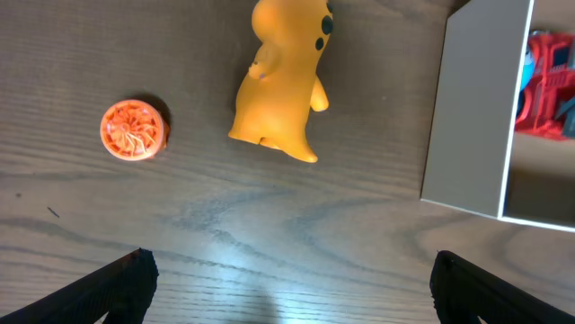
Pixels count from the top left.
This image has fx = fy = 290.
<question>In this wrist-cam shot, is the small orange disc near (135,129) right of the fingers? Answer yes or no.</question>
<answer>No</answer>
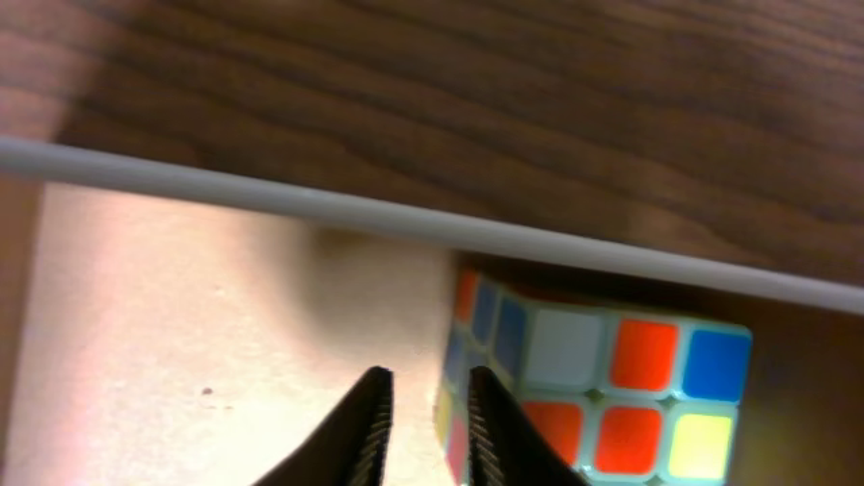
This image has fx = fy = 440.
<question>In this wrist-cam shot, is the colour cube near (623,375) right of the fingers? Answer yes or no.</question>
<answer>Yes</answer>
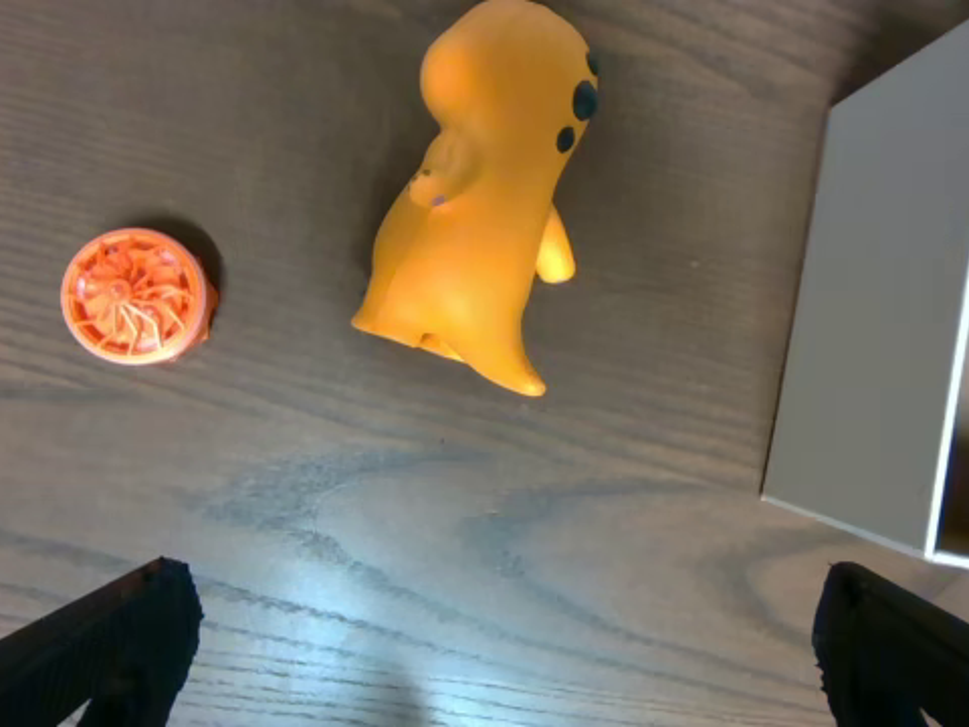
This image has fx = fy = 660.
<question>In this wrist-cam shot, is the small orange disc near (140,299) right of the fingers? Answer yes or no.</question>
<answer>No</answer>
